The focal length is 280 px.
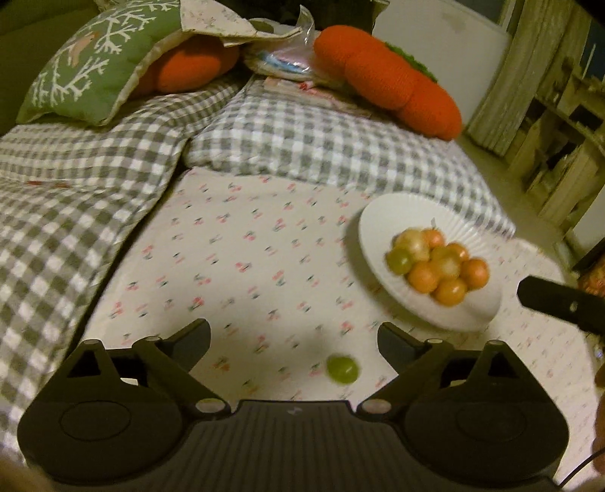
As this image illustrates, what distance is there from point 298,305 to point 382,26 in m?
2.214

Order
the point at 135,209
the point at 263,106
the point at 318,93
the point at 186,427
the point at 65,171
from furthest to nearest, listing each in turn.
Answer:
the point at 318,93 → the point at 263,106 → the point at 65,171 → the point at 135,209 → the point at 186,427

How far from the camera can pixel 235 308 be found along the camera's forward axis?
269mm

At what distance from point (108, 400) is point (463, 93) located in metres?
2.571

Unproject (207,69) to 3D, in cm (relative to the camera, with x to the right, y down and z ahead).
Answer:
(-16.4, -36.1, 43.1)

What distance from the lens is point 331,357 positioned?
25.3 centimetres

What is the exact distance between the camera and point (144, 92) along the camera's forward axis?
1.304 feet

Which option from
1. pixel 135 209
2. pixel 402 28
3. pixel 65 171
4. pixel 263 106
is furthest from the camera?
pixel 402 28

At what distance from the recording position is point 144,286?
0.265 m

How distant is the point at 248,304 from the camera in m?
0.275

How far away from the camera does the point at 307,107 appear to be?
1.462ft

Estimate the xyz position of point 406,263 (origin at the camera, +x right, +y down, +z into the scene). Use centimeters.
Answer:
(11.9, 0.5, 28.2)

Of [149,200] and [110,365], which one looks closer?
[110,365]

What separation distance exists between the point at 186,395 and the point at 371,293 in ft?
0.882

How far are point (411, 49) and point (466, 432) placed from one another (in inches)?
93.29

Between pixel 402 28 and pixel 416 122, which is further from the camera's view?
pixel 402 28

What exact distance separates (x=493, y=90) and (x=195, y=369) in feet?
8.075

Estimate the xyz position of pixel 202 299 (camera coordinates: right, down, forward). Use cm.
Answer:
(-9.1, 3.9, 26.9)

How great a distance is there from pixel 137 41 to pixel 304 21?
39.3 cm

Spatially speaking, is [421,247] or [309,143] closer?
[421,247]

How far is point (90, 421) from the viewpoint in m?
0.044

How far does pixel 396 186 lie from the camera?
1.337 ft

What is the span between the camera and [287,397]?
0.222m
